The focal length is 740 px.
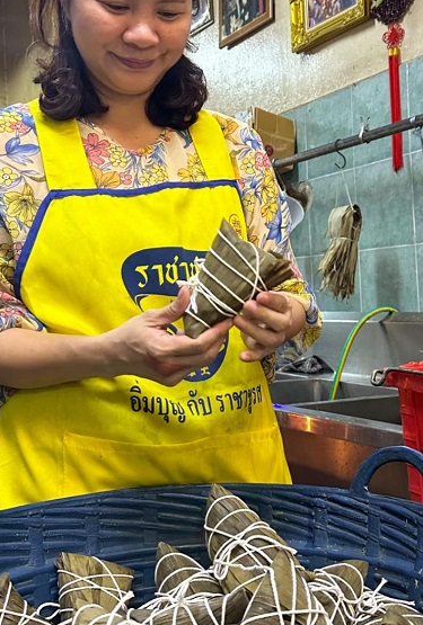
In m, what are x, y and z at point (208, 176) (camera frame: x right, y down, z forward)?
(-0.01, -0.22, 1.18)

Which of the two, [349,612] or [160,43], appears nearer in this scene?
[349,612]

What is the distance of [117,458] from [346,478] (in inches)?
35.1

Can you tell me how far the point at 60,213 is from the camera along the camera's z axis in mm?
1035

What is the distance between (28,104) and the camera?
1148 millimetres

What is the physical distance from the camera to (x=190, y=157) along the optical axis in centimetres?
119

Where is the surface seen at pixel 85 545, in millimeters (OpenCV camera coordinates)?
(-152, 281, 882)

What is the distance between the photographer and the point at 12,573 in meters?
0.83

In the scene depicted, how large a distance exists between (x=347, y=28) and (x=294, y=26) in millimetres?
339

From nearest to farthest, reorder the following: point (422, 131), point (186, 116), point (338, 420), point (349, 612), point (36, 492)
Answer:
point (349, 612) → point (36, 492) → point (186, 116) → point (338, 420) → point (422, 131)

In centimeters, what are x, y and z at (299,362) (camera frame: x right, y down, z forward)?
(33, 19, 281)

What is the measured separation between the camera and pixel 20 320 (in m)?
1.01

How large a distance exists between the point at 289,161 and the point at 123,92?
72.0 inches

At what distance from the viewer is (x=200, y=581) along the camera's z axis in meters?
0.83

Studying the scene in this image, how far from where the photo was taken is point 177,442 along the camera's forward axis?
1037mm

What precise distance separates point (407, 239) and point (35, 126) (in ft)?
5.71

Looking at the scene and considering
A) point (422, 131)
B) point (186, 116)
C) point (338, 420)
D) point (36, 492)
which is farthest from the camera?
point (422, 131)

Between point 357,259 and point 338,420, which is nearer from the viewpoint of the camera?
point 338,420

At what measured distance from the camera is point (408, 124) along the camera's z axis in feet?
7.55

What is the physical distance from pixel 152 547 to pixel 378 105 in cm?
212

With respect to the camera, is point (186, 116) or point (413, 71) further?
point (413, 71)

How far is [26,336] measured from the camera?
3.11ft

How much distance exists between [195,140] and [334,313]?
174 centimetres
